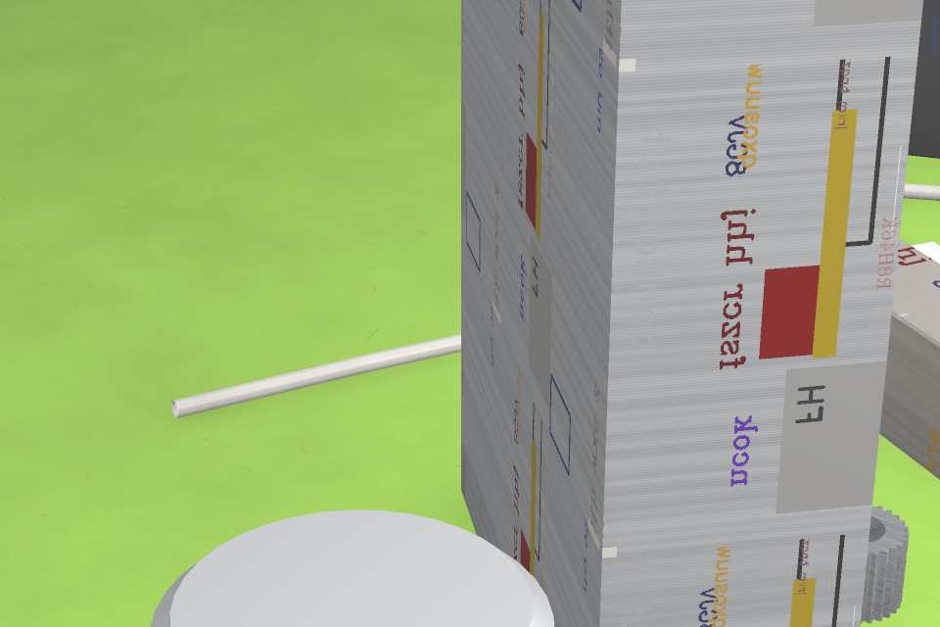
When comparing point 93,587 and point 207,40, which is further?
point 207,40

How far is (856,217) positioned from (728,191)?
0.03 meters

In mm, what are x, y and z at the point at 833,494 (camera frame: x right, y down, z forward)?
(77, 38, 446)

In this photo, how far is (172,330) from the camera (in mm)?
725

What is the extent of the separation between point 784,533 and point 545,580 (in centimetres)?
7.8

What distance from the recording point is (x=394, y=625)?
377 millimetres

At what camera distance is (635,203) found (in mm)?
407

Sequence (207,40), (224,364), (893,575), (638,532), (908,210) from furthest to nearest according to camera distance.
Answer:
1. (207,40)
2. (908,210)
3. (224,364)
4. (893,575)
5. (638,532)

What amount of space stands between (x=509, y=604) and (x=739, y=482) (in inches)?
3.08

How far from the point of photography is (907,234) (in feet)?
2.62

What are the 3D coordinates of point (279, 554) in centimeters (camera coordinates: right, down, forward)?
(-3.6, 4.6, 39.8)

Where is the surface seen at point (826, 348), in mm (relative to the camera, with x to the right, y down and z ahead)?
(73, 7, 430)

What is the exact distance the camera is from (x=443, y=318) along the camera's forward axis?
0.73 metres

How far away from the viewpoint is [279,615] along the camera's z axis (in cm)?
37.9

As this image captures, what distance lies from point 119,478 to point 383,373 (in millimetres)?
103

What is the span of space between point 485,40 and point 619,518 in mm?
147

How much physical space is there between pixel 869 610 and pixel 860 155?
7.61 inches

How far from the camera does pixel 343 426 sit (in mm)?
665

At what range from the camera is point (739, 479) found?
17.33 inches

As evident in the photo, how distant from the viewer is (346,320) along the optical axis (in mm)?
732

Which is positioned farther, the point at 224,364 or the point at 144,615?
the point at 224,364

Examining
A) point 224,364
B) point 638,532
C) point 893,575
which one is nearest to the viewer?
point 638,532

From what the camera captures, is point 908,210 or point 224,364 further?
point 908,210
